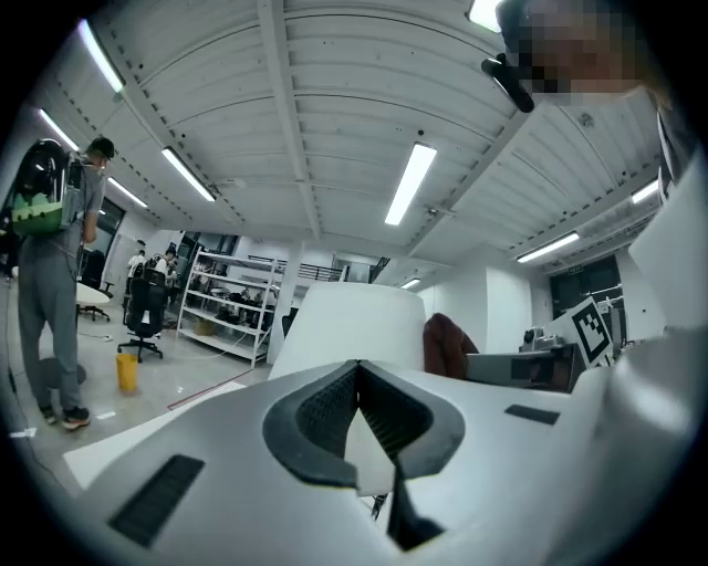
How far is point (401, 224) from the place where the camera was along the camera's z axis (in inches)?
112.93

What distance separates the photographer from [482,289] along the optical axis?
2.594 m

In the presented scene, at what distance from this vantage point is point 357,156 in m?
1.700

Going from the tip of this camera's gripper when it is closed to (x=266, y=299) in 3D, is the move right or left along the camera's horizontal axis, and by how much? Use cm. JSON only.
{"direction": "left", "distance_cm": 152.2}

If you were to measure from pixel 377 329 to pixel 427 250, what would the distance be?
3657mm

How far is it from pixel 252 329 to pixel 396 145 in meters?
3.381

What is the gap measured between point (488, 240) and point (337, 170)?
9.416 feet

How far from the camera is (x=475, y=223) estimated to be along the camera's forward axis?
228.5 cm

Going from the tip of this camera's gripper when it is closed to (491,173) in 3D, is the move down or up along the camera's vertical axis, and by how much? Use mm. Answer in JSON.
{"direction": "up", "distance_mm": 1174}

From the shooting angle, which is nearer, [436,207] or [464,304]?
[436,207]

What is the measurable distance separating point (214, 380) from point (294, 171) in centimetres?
283.8

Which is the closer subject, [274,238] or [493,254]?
[493,254]

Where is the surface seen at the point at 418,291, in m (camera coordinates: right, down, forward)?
(2.073, 0.390, 5.158)

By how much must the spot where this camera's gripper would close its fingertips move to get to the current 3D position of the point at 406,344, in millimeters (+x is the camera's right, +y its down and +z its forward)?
(38, 5, 29)

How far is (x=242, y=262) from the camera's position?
2984 millimetres

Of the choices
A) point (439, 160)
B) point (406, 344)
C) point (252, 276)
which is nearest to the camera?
point (406, 344)

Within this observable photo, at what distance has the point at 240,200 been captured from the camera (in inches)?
106.35

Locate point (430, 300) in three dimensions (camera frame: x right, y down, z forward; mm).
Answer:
(2111, 579, 4341)

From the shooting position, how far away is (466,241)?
2800 mm

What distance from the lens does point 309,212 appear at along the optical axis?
2.650 m

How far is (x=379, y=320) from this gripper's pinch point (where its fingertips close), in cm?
3.8

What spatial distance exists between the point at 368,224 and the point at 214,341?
3.733 metres

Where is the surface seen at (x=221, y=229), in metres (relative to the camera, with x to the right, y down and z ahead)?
(-3.309, -1.248, 3.422)

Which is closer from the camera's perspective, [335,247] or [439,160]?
[439,160]

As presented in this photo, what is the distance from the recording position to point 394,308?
5.81 inches

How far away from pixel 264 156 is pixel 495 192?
307.4 centimetres

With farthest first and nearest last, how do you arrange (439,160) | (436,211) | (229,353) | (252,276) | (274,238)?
(252,276), (274,238), (229,353), (436,211), (439,160)
